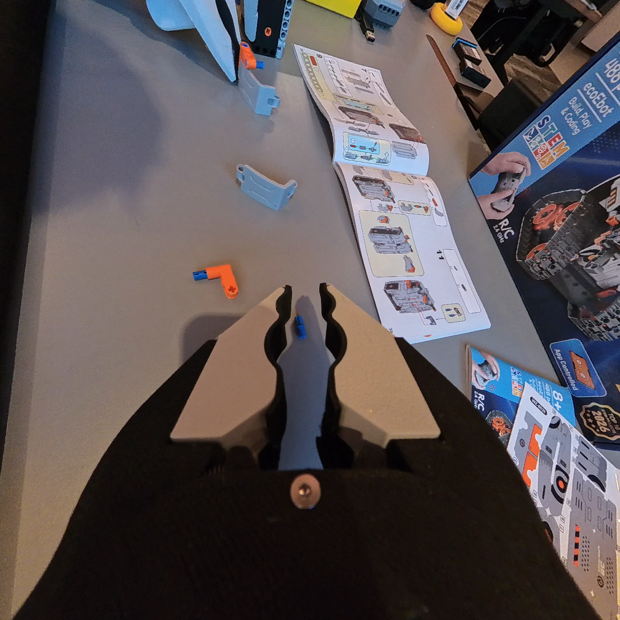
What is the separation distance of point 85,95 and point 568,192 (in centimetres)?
41.2

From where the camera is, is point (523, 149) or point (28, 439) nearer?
point (28, 439)

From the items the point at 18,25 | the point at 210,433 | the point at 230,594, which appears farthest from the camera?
the point at 18,25

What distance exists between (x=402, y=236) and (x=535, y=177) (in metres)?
0.158

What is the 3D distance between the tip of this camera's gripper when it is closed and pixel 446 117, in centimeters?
40.5

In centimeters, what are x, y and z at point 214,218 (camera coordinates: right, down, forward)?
(-7.0, -6.7, 19.1)

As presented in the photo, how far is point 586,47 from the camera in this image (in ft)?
14.927

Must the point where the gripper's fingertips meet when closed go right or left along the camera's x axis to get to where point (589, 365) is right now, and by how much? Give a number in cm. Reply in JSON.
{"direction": "right", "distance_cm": 25.8}

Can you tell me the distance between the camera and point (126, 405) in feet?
0.444

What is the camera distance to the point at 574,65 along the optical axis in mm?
3945

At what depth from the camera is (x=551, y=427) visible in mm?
229

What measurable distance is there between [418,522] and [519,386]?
0.252 m

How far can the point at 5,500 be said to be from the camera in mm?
110

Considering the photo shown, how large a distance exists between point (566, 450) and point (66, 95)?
0.484m

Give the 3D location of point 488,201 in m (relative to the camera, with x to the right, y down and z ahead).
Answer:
(0.216, -0.131, 0.314)

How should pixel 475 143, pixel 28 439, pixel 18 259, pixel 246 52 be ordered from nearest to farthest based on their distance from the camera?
pixel 28 439 → pixel 18 259 → pixel 246 52 → pixel 475 143

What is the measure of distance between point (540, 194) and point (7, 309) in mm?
425

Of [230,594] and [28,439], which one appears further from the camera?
[28,439]

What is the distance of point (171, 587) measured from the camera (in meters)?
0.039

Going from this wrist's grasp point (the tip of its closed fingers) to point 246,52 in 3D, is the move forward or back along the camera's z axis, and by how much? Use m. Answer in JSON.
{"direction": "forward", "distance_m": 0.071}

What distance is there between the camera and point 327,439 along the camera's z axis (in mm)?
164

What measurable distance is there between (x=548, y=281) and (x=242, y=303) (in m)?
0.301

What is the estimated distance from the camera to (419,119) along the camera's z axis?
1.153ft

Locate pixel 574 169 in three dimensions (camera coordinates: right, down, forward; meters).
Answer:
(0.243, -0.129, 0.239)

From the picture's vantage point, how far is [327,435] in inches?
6.48

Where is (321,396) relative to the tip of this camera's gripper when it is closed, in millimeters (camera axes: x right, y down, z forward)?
(9, 71, 20)

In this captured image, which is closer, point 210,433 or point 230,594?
point 230,594
